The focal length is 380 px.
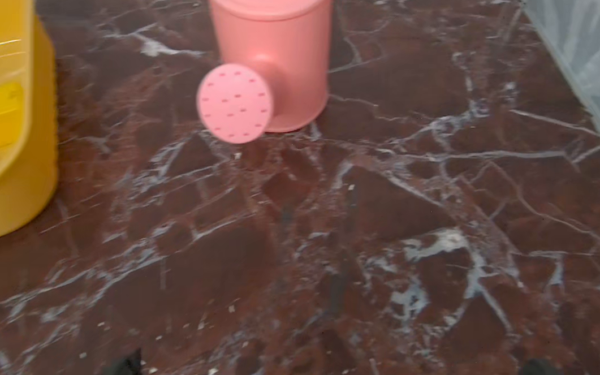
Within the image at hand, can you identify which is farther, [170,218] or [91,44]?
[91,44]

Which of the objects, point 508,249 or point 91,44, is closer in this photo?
point 508,249

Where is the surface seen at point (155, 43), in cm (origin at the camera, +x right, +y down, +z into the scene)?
(-15.3, -14.5, 41.0)

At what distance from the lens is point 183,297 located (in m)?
0.278

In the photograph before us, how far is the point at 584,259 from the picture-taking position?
0.932 ft

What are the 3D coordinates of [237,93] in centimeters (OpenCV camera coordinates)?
(-3.4, -4.9, 21.0)

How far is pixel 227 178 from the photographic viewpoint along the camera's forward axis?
32.5 centimetres

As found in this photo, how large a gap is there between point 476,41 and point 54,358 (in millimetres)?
460

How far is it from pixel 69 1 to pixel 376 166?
39.9 centimetres

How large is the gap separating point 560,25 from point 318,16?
389mm

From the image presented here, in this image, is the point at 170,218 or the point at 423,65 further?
the point at 423,65

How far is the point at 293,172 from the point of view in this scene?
0.327m

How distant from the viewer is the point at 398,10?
0.438m

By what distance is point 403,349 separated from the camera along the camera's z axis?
25.8 cm

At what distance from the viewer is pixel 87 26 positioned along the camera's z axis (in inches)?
16.65

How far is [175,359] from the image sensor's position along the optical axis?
259mm

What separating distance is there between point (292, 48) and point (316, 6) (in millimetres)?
33
